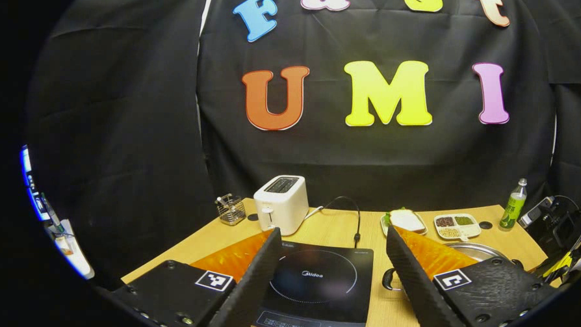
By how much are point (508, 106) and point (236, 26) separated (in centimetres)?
131.4

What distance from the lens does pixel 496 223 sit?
40.1cm

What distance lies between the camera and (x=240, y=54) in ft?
2.680

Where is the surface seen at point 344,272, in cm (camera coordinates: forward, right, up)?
(39.1, 10.1, -27.8)

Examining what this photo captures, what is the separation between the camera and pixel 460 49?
49.3 cm

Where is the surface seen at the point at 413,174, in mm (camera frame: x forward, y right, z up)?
(692, 460, -59)

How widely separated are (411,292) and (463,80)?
86.6 centimetres

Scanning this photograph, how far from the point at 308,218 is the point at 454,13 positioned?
1158 mm

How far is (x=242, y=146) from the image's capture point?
903mm

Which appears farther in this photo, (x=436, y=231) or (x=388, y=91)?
(x=388, y=91)

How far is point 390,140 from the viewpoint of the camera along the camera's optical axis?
27.58 inches

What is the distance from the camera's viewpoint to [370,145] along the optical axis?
2.405 ft

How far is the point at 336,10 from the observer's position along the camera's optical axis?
64.5 cm

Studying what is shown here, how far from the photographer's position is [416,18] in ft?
1.735

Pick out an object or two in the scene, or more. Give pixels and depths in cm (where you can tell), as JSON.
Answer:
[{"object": "wire holder", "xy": [230, 210]}, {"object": "white toaster", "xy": [281, 203], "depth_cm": 57.8}, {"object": "cooktop", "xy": [318, 288], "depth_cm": 35.3}]

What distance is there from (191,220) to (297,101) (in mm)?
786

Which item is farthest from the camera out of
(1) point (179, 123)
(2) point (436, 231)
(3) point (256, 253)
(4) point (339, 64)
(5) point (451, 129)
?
(1) point (179, 123)

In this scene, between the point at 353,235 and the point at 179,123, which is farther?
the point at 179,123
